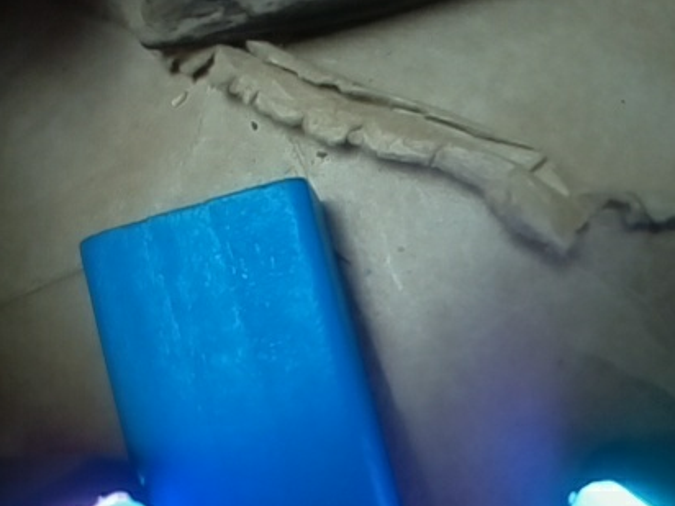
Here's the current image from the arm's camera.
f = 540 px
Give the pixel coordinates of a torn paper ridge. Format: JSON
=> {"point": [497, 179]}
Point to a blue block, then give the depth in m. Format: JSON
=> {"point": [248, 410], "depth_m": 0.069}
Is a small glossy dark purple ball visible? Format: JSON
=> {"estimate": false}
